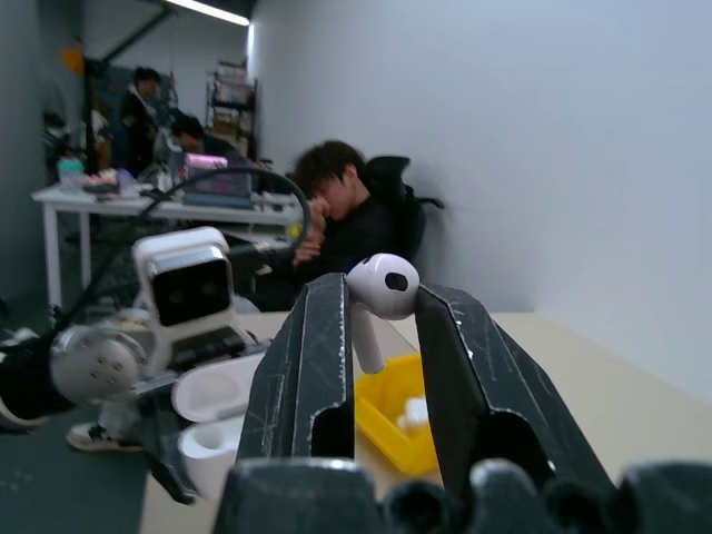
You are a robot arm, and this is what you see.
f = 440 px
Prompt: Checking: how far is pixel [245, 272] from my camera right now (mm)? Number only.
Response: 268

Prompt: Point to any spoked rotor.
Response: Not in this picture.

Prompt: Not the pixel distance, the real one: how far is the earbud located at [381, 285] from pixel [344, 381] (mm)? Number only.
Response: 39

